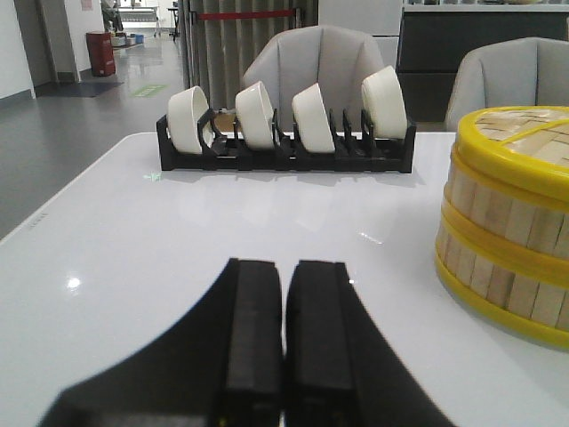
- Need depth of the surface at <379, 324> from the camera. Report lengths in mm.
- 374 millimeters
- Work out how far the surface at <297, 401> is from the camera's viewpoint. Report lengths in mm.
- 74 millimeters
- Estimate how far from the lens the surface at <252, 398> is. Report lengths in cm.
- 7.3 centimeters
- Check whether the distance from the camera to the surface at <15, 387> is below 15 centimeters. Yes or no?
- no
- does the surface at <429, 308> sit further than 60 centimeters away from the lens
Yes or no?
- no
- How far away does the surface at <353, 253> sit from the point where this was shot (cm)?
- 47.9 centimeters
